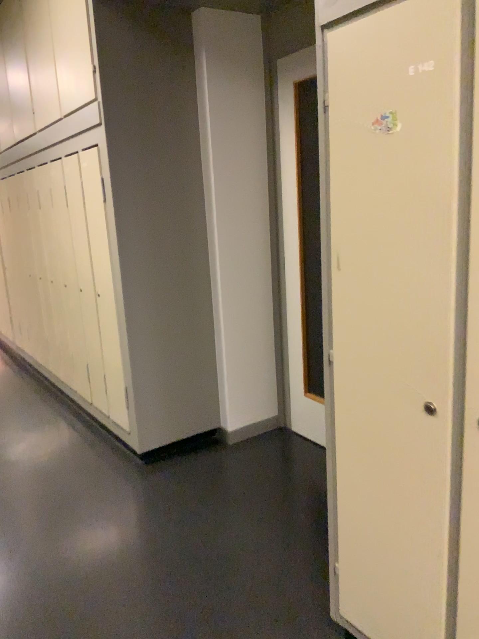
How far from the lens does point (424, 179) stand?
3.87ft

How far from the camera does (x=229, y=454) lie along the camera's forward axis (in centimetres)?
310

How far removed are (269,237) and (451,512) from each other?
7.03 feet

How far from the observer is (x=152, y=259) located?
2.88 meters

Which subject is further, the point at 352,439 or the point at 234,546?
the point at 234,546

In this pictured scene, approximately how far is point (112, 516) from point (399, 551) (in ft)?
5.04

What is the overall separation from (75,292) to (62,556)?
5.77 ft

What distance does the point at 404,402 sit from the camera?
1327 millimetres

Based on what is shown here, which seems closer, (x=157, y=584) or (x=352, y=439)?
(x=352, y=439)

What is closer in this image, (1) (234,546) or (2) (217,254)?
(1) (234,546)

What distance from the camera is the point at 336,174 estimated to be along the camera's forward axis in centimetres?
141

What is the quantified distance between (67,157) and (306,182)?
58.6 inches

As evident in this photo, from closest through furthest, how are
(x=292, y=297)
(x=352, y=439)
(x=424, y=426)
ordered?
(x=424, y=426) < (x=352, y=439) < (x=292, y=297)

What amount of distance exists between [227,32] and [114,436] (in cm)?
247

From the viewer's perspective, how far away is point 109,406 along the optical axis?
10.9 ft

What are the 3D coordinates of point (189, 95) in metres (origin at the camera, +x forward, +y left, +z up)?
(2.88, 0.26, 1.18)

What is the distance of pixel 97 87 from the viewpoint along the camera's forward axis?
269 centimetres

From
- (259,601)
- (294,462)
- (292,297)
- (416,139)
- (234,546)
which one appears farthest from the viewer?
(292,297)

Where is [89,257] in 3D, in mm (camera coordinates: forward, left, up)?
(3160, 881, 328)

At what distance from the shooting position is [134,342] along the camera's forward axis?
287 centimetres

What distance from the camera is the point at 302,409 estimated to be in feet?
10.4

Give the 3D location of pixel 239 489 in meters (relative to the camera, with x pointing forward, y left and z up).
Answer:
(2.71, -0.01, -0.90)

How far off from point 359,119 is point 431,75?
22 centimetres
